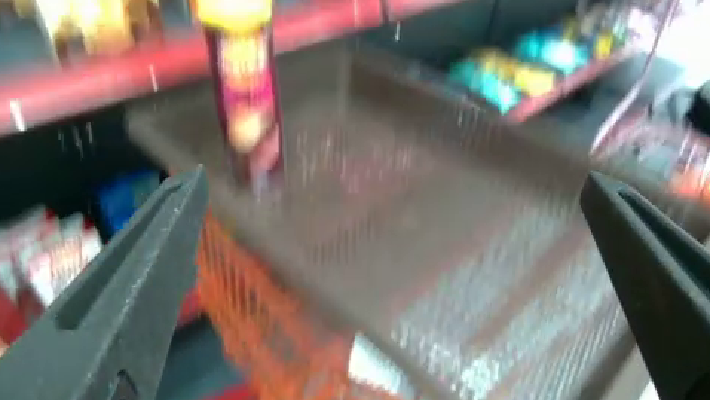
(1) Which is nearer in depth, the point at (378, 94) or the basket at (487, 229)?
Solution: the basket at (487, 229)
(2) In this picture, how far from the camera is the point at (238, 58) (centimeters)?
Solution: approximately 46.9 centimetres
(3) Work out whether the point at (342, 310) or the chips can at (245, 66) is the more distant one.
Solution: the chips can at (245, 66)
(4) Which of these two is further from the camera: the point at (636, 176), the point at (379, 70)?
Solution: the point at (379, 70)
(5) Tell me if the point at (452, 182) is nearer to the camera than 40 centimetres. (Y/N)
Solution: N
(6) Calculate the distance from the point at (378, 94) to the point at (238, 58). Give it in centimeters.
Solution: approximately 28.3 centimetres
